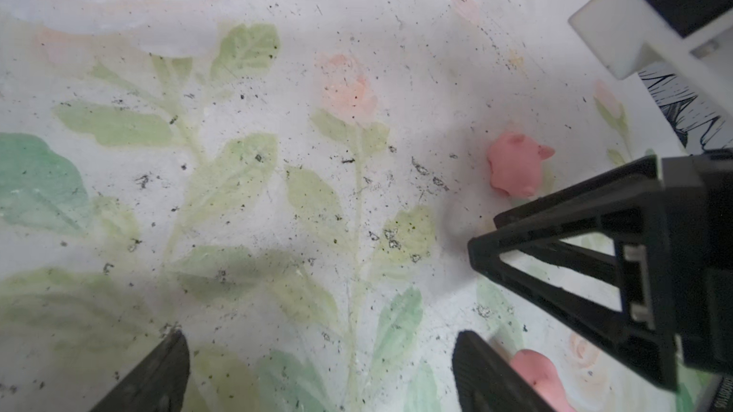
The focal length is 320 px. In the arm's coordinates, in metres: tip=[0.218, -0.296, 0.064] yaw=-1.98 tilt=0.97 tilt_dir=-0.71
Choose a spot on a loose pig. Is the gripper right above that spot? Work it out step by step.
Loose pig: at (518, 163)
Spot straight below the gripper: (272, 348)
Gap right in the image ≈ 0.163 m
Gap up in the image ≈ 0.104 m
Image right, in the arm's axes = (cos(yaw), sin(yaw)) = (cos(-1.98), sin(-1.98)) = (-0.398, -0.917)
Image up, in the arm's axes = (-sin(yaw), cos(yaw)) = (0.917, -0.398)
Move = gap right × image right + gap up × image up = 0.163 × (-0.398, -0.917) + 0.104 × (0.917, -0.398) = (0.030, -0.191) m
Target = tip + move = (0.218, -0.296) + (0.030, -0.191) = (0.248, -0.487) m
Length of the move = √(0.030² + (-0.191)²) = 0.193 m
Lined up (within 0.02 m)? 0.193 ≥ 0.02, so no
